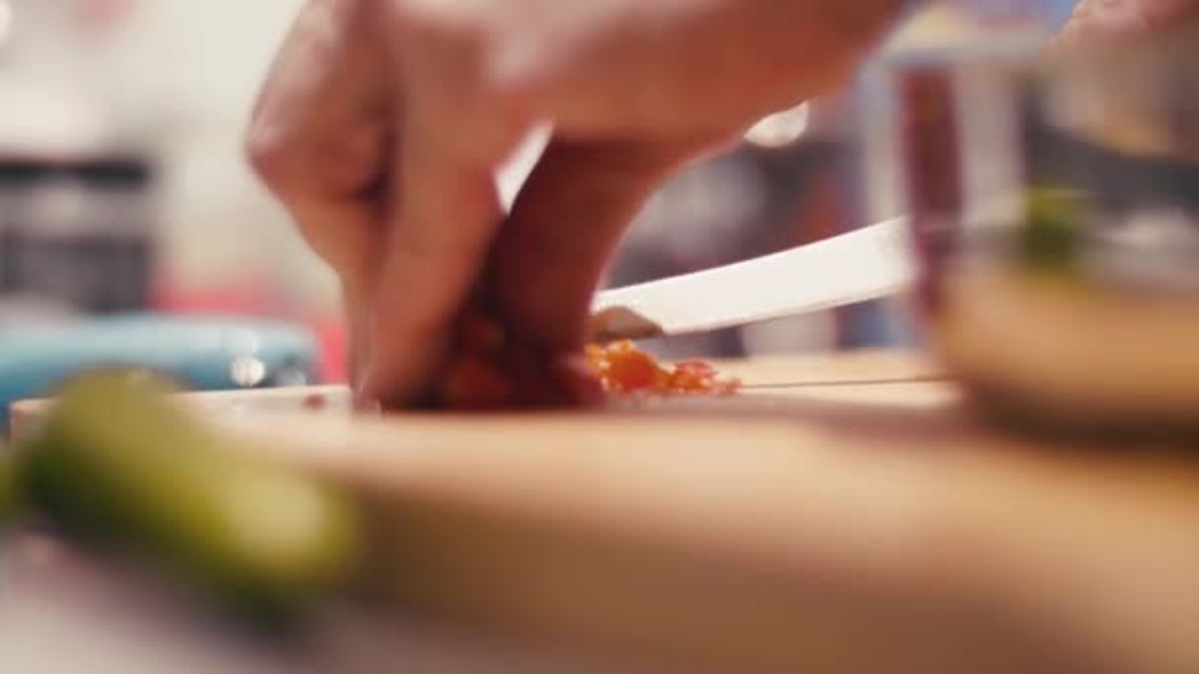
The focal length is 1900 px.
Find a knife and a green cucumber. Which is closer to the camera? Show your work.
Knife: at (762, 288), depth ~ 74.9 cm
Green cucumber: at (184, 497), depth ~ 43.2 cm
Depths: 43.2 < 74.9
Answer: green cucumber
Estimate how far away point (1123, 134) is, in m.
0.467
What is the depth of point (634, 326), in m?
0.761
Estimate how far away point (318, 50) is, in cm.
58.9
